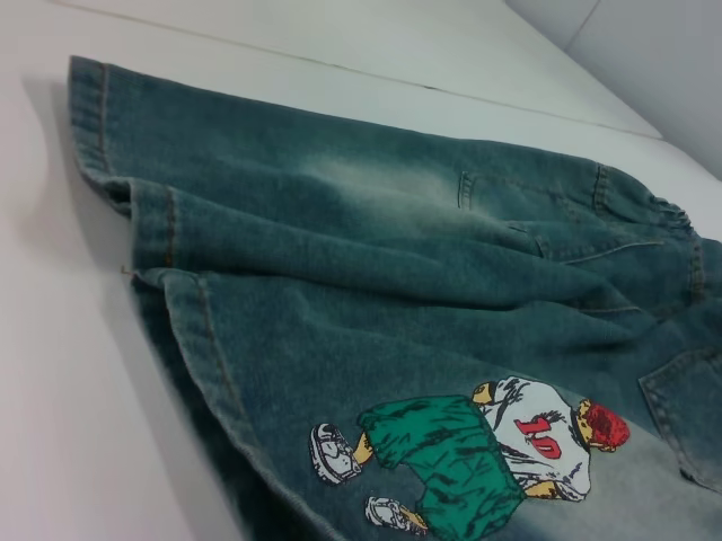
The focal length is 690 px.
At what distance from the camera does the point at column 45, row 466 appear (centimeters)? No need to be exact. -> The camera is 20 cm from the point at column 45, row 466.
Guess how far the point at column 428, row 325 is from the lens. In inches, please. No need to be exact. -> The camera is 13 in from the point at column 428, row 325.
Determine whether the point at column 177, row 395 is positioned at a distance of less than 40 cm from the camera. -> Yes
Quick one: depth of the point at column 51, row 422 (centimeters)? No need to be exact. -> Estimated at 21 cm.
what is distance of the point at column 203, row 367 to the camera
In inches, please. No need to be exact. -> Roughly 10 in from the viewpoint.
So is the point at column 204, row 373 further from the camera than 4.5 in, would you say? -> Yes
